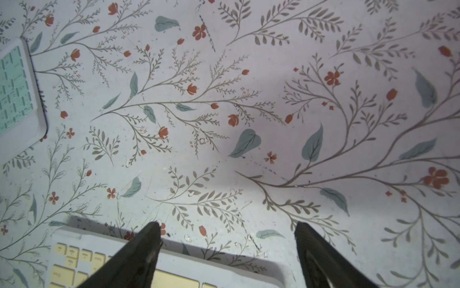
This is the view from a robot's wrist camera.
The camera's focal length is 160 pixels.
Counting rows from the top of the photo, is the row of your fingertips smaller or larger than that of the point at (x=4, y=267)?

smaller

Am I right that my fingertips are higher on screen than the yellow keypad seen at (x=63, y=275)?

yes

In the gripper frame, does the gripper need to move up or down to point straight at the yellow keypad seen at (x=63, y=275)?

down

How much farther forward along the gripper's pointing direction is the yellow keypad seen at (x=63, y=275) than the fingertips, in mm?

around 30 mm

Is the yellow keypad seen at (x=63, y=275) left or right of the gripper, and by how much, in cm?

left 18 cm

